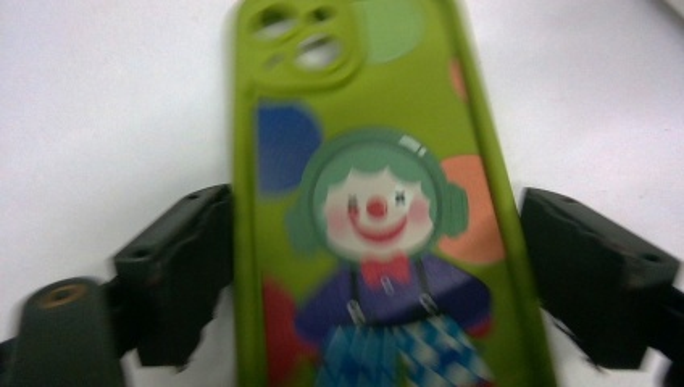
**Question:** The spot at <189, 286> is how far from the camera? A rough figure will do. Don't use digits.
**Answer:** Seven centimetres

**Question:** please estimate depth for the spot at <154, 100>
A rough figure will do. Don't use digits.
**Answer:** Eleven centimetres

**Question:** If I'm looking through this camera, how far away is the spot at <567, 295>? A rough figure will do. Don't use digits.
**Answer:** Seven centimetres

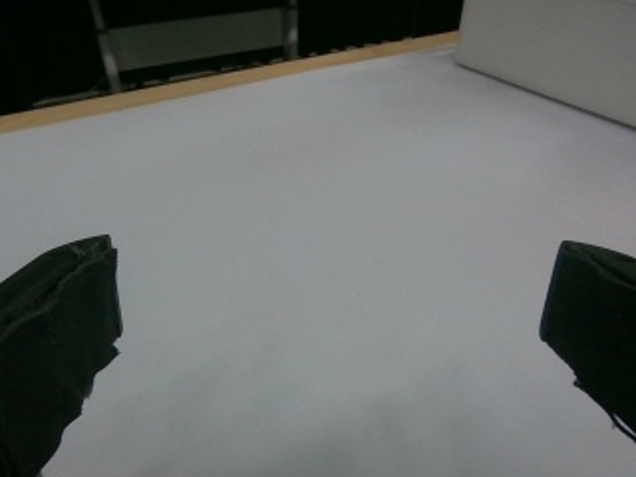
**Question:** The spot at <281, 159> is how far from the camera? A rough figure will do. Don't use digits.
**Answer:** Thirty-three centimetres

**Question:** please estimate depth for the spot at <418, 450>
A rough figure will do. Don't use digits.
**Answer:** Sixteen centimetres

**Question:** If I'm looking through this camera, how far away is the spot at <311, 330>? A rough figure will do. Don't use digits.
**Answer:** Twenty-one centimetres

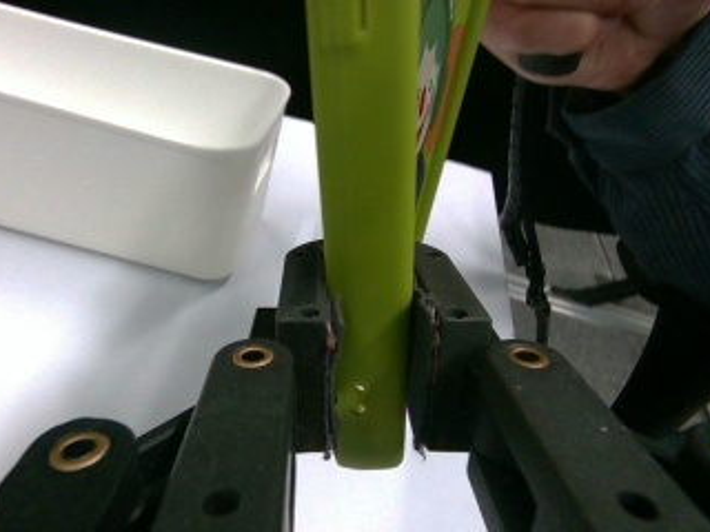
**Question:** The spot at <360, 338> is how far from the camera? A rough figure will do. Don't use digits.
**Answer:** Nine centimetres

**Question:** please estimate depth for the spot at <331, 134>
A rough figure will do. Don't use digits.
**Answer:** Seven centimetres

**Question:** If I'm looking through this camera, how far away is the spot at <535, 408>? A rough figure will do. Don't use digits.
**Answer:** Six centimetres

